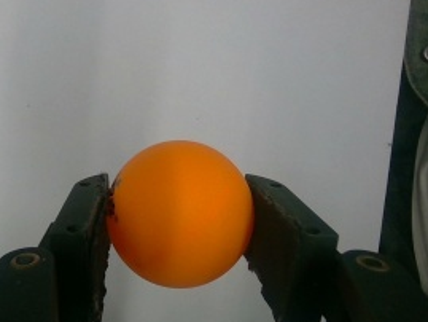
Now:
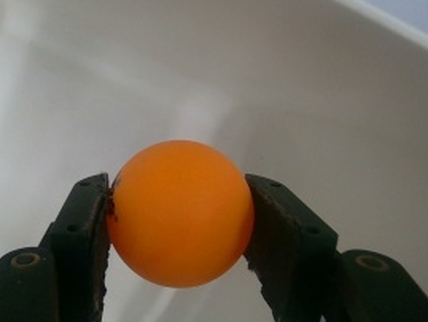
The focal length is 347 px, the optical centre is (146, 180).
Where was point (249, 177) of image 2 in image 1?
on the gripper
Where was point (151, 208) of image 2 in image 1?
moved
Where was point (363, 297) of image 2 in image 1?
on the gripper
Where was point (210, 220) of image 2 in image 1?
moved
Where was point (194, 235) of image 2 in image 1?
moved
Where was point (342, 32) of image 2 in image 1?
hidden
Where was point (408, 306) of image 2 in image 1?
on the gripper
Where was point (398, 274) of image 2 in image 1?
on the gripper
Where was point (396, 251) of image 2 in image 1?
out of view
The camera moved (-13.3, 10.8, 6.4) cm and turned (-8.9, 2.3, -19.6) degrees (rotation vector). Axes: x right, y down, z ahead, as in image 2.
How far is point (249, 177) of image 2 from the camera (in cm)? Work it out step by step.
In image 1: it moves with the camera, so can't triangulate
Estimated depth ≈ 10.9 cm
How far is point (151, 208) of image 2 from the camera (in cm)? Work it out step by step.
In image 1: it moved, so can't triangulate
Estimated depth ≈ 8.3 cm
